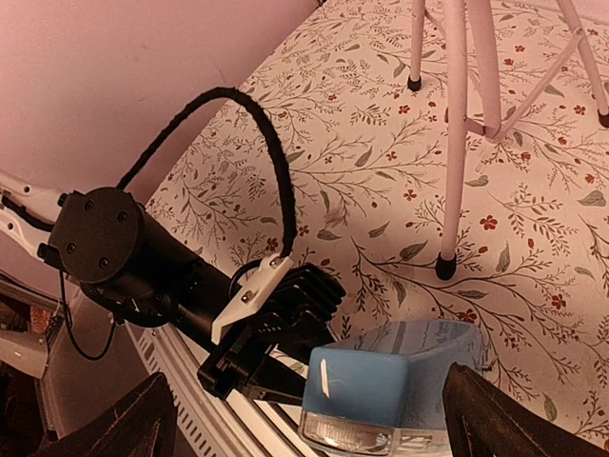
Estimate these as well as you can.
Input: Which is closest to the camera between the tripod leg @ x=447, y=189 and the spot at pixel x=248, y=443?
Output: The tripod leg @ x=447, y=189.
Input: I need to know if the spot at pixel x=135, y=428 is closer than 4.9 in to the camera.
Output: Yes.
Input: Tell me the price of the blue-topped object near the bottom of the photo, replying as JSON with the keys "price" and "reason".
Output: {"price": null, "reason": "The photo doesn't show what it costs, so I can't tell."}
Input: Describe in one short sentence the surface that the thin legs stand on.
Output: They stand on a pale surface patterned with leafy sprigs and small red flowers.
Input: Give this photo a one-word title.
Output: Robotics
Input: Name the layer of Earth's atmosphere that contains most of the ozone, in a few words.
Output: The stratosphere
